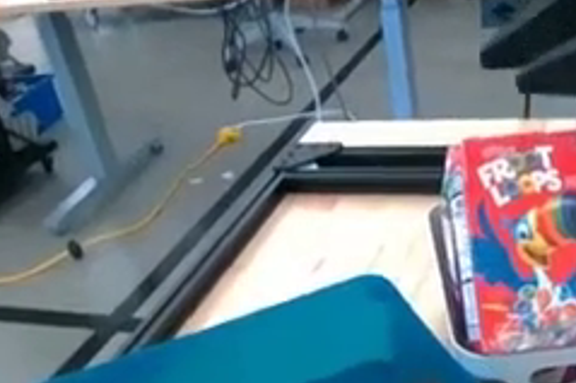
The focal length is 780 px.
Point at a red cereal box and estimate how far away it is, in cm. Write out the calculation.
Location: (519, 184)
Edge pixels: (511, 136), (535, 347)
Size in the image = √((535 − 511)² + (347 − 136)²) = 212 px
Actual size ≈ 11.7 cm
Depth = focal length × actual size ÷ size in the image = 780 × 11.7 ÷ 212 = 43.0 cm
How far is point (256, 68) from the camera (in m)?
3.700
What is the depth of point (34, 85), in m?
3.391
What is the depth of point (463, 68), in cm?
346.9
